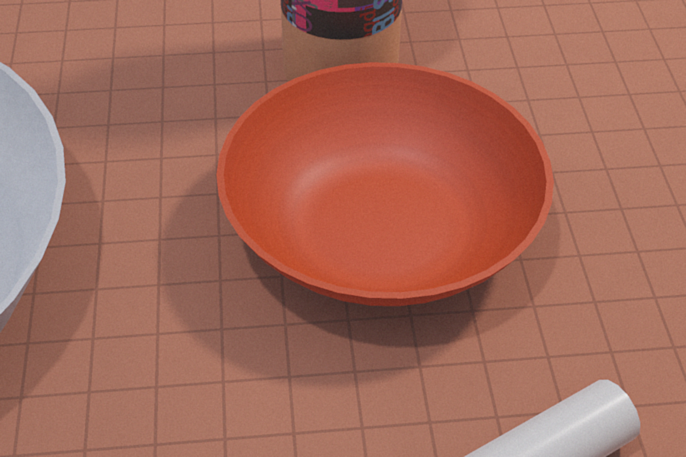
<question>The bowl at pixel (384, 183) — depth? Round it.</question>
<answer>~50cm.</answer>
<question>what is distance between pixel (489, 60) and the bowl at pixel (384, 183)
Round it.</question>
<answer>~11cm.</answer>
<question>Let me know the depth of pixel (424, 183). Round it.</question>
<answer>~50cm.</answer>
